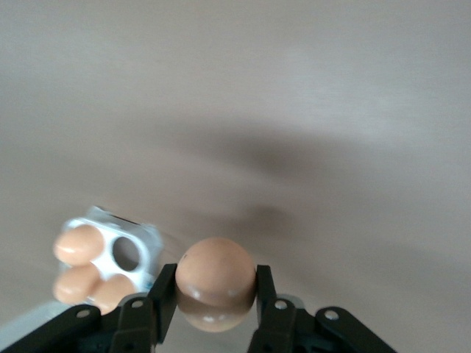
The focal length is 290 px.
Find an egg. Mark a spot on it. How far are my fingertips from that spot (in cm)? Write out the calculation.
Where the fingertips would meet: pixel (218, 281), depth ≈ 16.4 cm
Egg: pixel (215, 282), depth ≈ 13.3 cm
Forward = object depth − fingertip depth = 13.3 − 16.4 = -3.1 cm
Right of the fingertips ≈ 0.0 cm
Down from the fingertips ≈ -1.1 cm
Distance = √(forward² + right² + down²) = √((-3.1)² + 0.0² + (-1.1)²) = 3.3 cm
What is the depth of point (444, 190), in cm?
24.4
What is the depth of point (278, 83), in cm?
26.3
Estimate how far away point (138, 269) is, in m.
0.293
